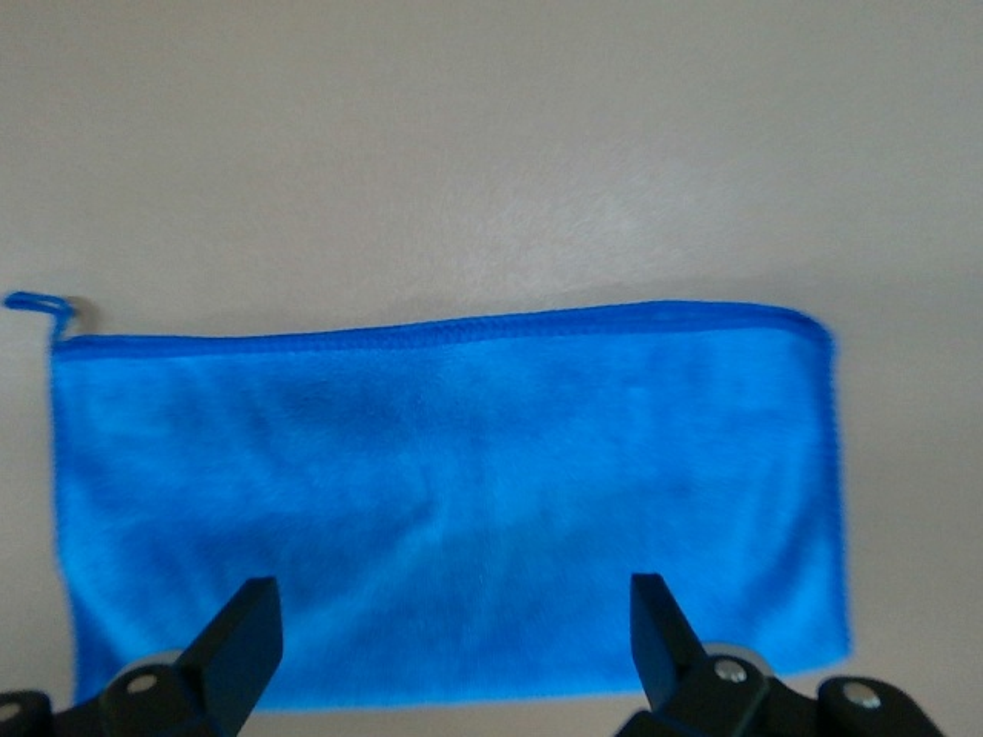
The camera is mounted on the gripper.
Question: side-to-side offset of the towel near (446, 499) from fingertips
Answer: 0.7 centimeters left

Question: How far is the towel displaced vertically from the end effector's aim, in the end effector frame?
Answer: 0.4 centimeters up

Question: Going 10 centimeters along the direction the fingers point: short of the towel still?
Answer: no

